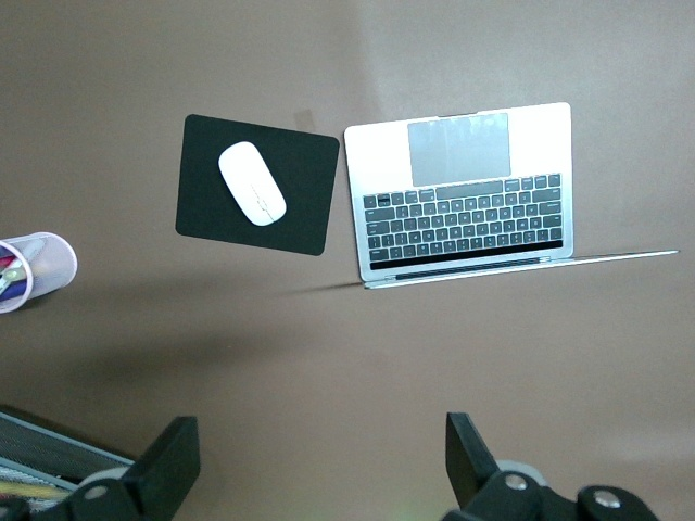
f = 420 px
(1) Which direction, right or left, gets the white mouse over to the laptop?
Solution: right
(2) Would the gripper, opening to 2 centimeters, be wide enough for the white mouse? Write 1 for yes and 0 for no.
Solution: 0
